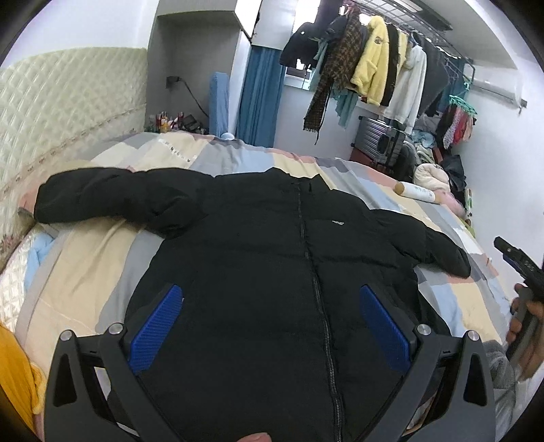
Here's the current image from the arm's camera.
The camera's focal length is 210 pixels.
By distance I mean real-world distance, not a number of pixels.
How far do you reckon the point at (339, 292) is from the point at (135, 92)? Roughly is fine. roughly 114cm
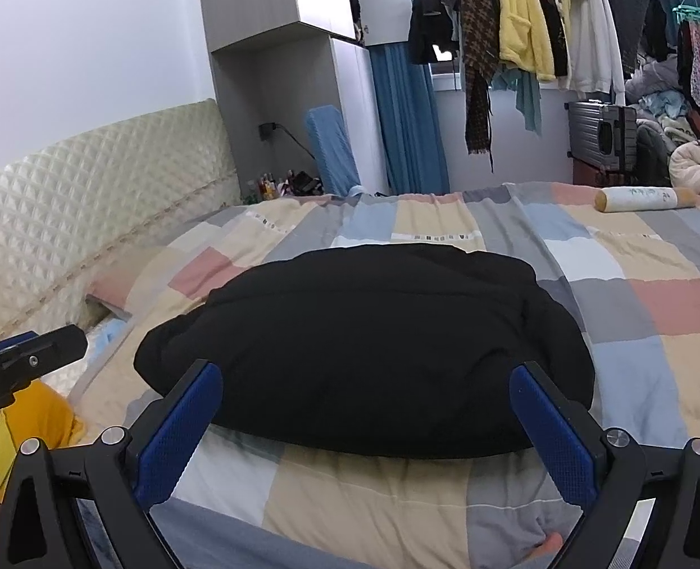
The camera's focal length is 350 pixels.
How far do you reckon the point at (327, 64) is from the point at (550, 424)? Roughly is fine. roughly 172cm
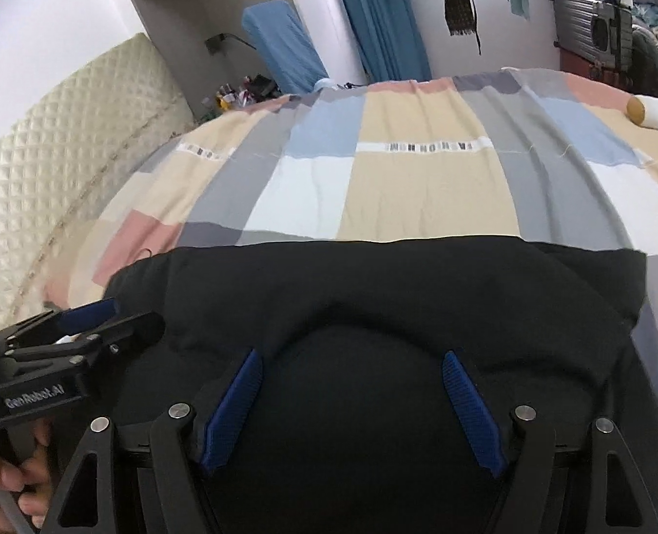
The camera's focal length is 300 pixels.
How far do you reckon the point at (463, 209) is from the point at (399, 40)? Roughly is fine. roughly 173cm
